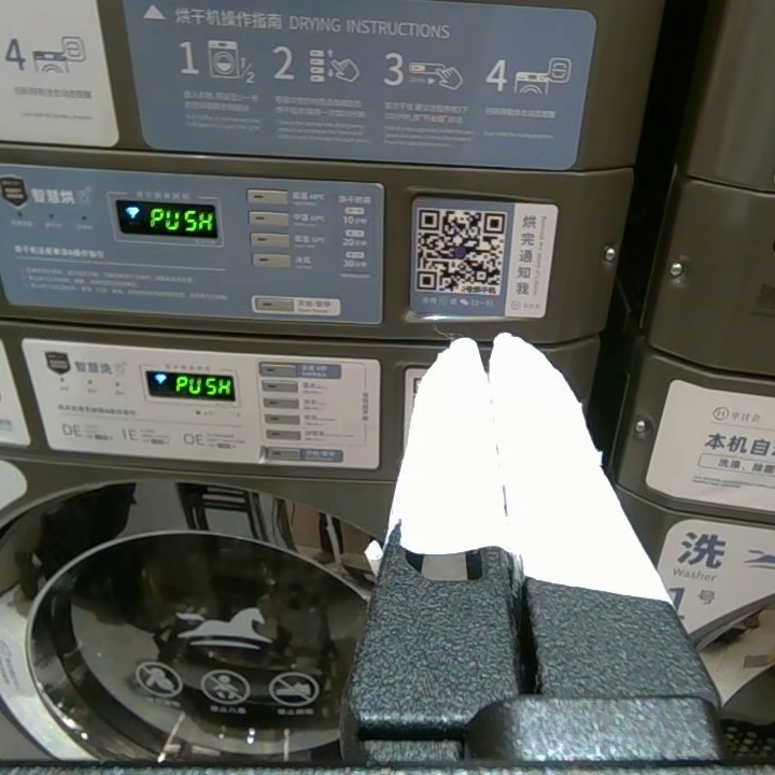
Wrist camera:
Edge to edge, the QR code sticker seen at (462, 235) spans 0.063m.
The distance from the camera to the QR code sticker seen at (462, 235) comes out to 0.487m.
